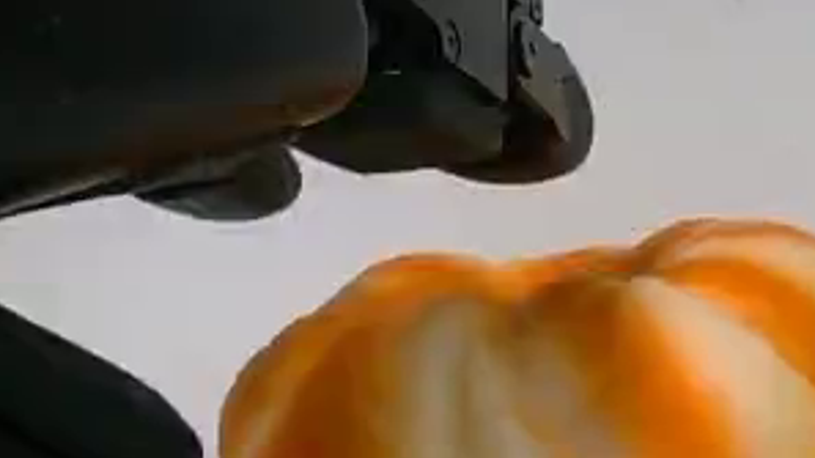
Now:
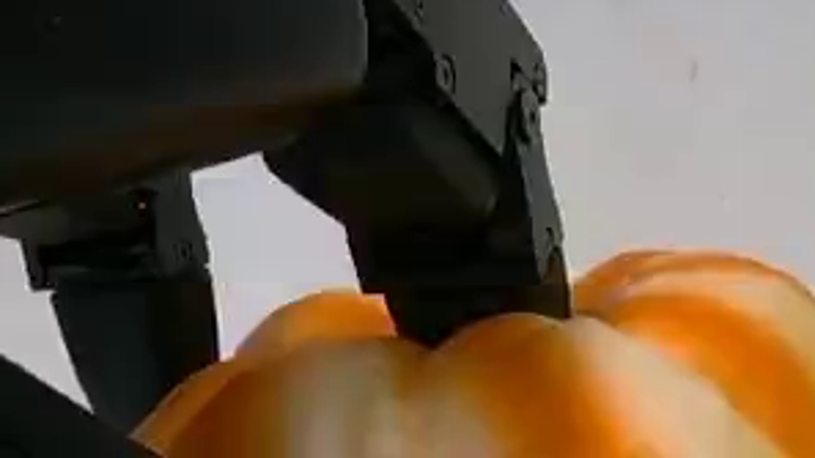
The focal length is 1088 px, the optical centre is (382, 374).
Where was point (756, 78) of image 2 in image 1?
out of view
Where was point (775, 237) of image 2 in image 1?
out of view
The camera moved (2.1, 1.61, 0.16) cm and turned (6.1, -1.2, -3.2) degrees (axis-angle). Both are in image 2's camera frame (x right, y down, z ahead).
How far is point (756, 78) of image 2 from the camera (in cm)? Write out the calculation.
Same point in image 1: out of view, so can't triangulate
Depth ≈ 27.7 cm
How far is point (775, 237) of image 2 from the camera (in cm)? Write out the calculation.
Same point in image 1: out of view, so can't triangulate
Depth ≈ 21.0 cm
